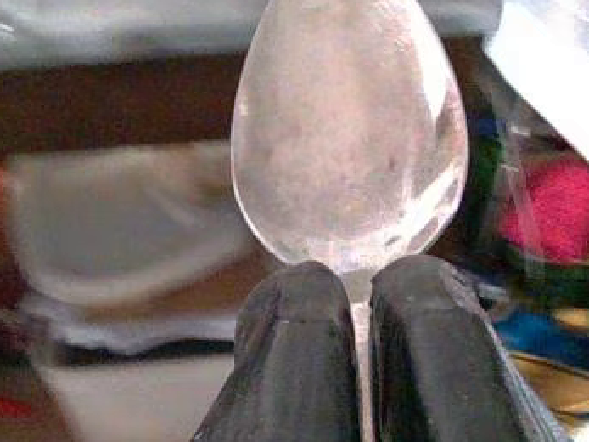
How much larger is the depth of the spot at x=510, y=43 than that of the spoon located at x=348, y=109? Report lengths in cm. Answer: Roughly 29.6 centimeters.
How much larger is the depth of the spot at x=535, y=198 than that of the spot at x=401, y=136? Report lengths in cm. Answer: Roughly 79.5 centimeters.
How much larger is the depth of the spot at x=245, y=327 than that of the spot at x=442, y=424? Report lengths in cm. Answer: Roughly 2.3 centimeters.
How much larger is the depth of the spot at x=369, y=17 than that of the spot at x=221, y=408? Report lengths in cm. Answer: Roughly 5.7 centimeters.
If I drew a straight line from the spot at x=369, y=17 to the spot at x=221, y=408, how long would it be? Report lengths in cm. Answer: Roughly 8.3 centimeters.
Distance between the spot at x=245, y=327 and the spoon located at x=348, y=109 please
Report lengths in cm. Answer: Roughly 5.5 centimeters.
